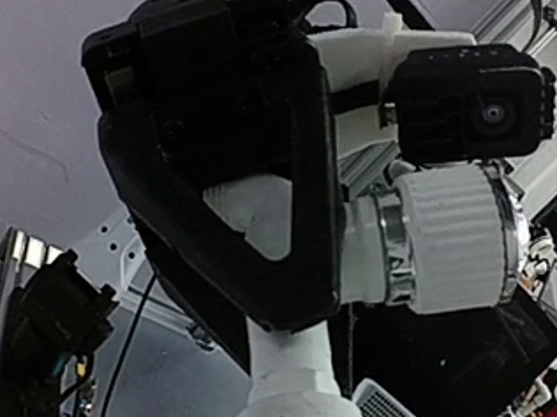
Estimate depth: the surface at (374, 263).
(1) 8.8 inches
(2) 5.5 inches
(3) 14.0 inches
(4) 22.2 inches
(2)
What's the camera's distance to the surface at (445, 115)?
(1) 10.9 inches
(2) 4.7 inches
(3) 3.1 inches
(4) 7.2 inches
(4)
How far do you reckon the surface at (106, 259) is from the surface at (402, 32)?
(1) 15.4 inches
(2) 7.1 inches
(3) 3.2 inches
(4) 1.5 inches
(1)
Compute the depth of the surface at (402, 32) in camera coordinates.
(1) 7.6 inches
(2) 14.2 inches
(1)
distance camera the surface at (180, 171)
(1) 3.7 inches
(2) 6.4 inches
(2)
